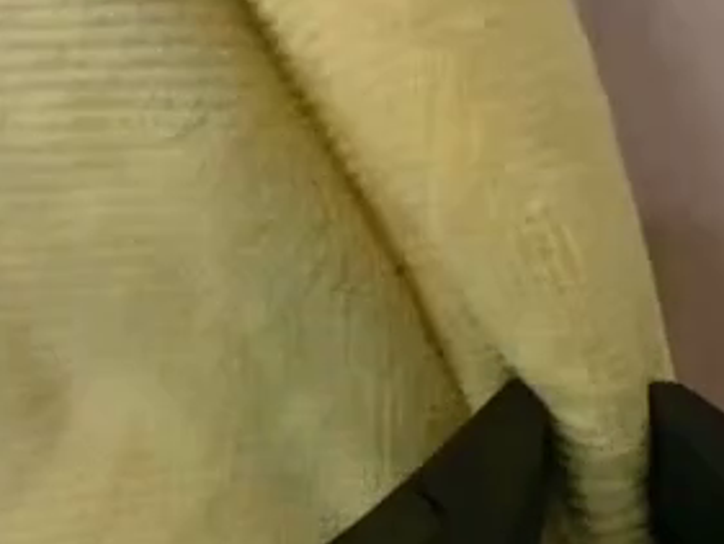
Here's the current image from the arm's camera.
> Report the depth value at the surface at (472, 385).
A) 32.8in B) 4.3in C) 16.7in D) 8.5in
B) 4.3in
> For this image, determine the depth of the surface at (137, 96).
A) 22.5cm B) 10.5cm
B) 10.5cm
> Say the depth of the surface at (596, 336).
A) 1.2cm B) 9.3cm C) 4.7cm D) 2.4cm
B) 9.3cm
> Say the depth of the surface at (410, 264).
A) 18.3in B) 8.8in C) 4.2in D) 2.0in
C) 4.2in
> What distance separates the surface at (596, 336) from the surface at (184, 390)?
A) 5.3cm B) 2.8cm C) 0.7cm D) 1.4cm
A) 5.3cm
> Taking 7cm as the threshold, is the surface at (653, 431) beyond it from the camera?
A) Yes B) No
A) Yes
